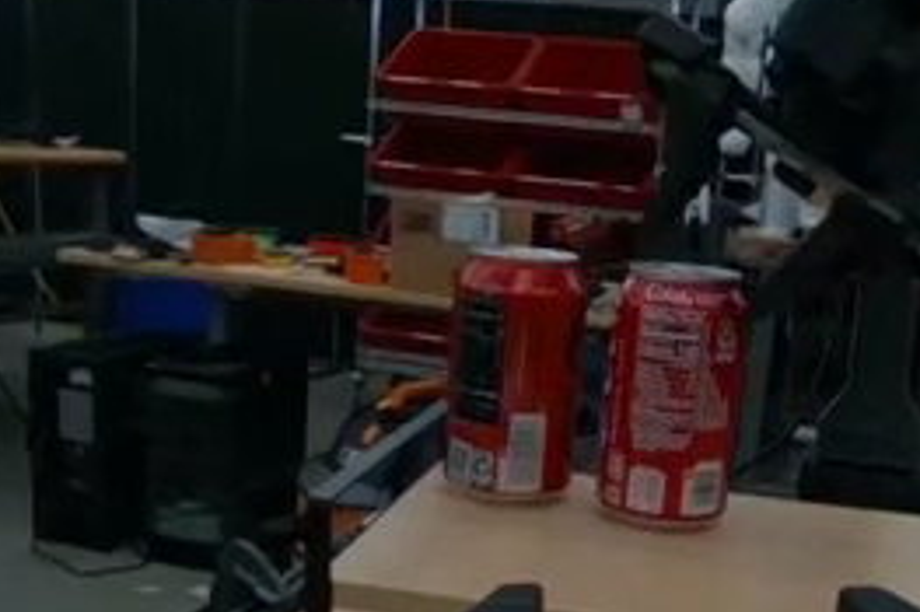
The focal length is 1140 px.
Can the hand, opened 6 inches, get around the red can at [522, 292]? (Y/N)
Y
